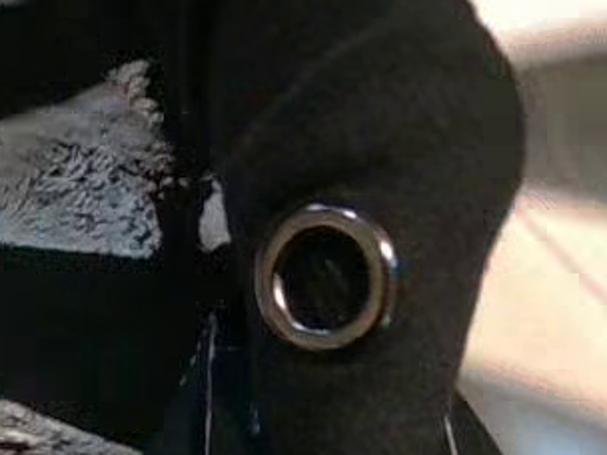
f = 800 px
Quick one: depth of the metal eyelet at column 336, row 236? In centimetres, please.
Looks like 6.8 centimetres.

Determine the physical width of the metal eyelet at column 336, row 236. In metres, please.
roughly 0.013 metres

